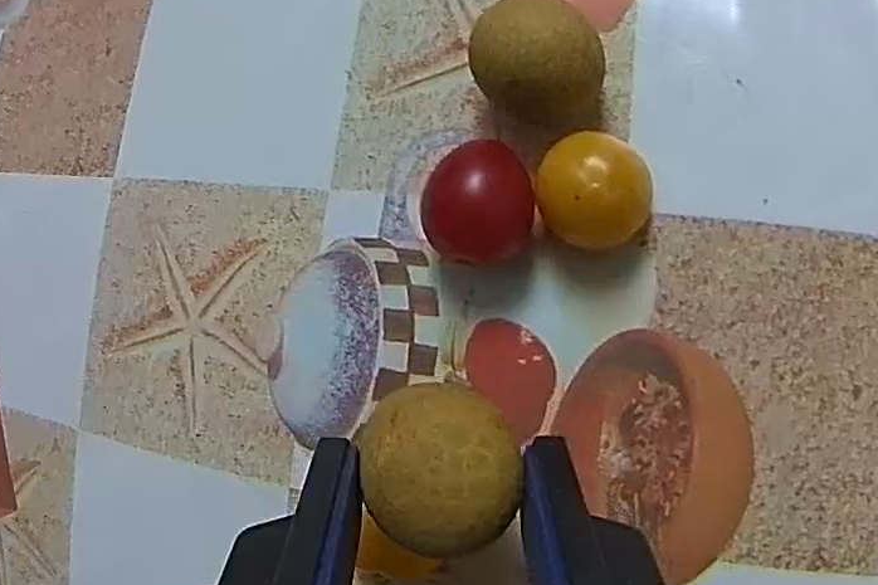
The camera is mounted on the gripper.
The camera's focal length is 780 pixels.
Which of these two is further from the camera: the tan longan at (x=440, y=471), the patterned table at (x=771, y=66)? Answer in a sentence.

When the tan longan at (x=440, y=471) and the patterned table at (x=771, y=66) are compared by camera distance, the farther is the patterned table.

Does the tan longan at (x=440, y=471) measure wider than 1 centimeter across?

yes

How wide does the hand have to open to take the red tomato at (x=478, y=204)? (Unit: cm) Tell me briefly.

In reality, the red tomato at (x=478, y=204) is 2.2 centimeters wide.

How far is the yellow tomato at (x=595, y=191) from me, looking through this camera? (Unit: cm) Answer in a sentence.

The yellow tomato at (x=595, y=191) appears at a camera distance of 13.5 centimeters.

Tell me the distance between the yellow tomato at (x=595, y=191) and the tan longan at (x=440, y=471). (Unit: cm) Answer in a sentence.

The Euclidean distance from the yellow tomato at (x=595, y=191) to the tan longan at (x=440, y=471) measures 5.7 centimeters.

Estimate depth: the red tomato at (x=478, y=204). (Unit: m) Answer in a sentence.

The red tomato at (x=478, y=204) is at a depth of 0.140 meters.

